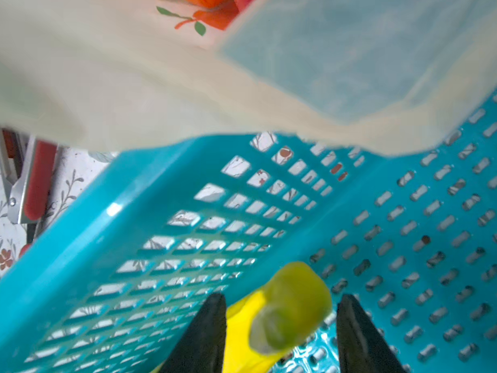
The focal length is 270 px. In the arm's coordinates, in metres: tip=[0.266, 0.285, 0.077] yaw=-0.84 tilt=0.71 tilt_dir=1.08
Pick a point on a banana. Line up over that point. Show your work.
Banana: at (248, 364)
Spot straight below the gripper: (309, 272)
Gap right in the picture ~ -0.022 m
Gap up in the picture ~ -0.031 m
Picture right, in the arm's axes = (cos(yaw), sin(yaw)) = (cos(-0.84), sin(-0.84)) = (0.667, -0.745)
Picture up, in the arm's axes = (-sin(yaw), cos(yaw)) = (0.745, 0.667)
Move = gap right * picture right + gap up * picture up = -0.022 * (0.667, -0.745) + (-0.031) * (0.745, 0.667) = (-0.038, -0.004) m
New position = tip + move = (0.266, 0.285) + (-0.038, -0.004) = (0.228, 0.281) m
Distance to move = sqrt((-0.038)**2 + (-0.004)**2) = 0.038 m
Lined up already (within 0.02 m)? 0.038 >= 0.02, so no
